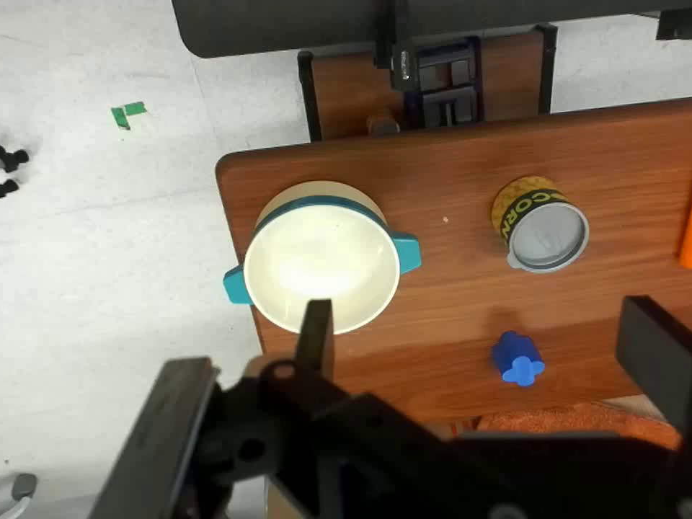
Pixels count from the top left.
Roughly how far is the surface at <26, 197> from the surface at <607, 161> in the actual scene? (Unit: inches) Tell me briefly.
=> Taking depth into account, the surface at <26, 197> and the surface at <607, 161> are 47.8 in apart.
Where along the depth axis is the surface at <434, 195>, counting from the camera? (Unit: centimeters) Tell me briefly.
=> Looking through the camera, the surface at <434, 195> is about 45.9 cm away.
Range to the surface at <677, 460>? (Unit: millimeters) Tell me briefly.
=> Looking through the camera, the surface at <677, 460> is about 75 mm away.
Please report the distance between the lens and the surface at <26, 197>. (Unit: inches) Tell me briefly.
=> Along the camera's viewing axis, the surface at <26, 197> is 48.2 in out.
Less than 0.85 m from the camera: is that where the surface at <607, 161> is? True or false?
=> true
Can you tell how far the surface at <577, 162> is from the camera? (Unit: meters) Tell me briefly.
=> The surface at <577, 162> sits 0.445 m from the camera.
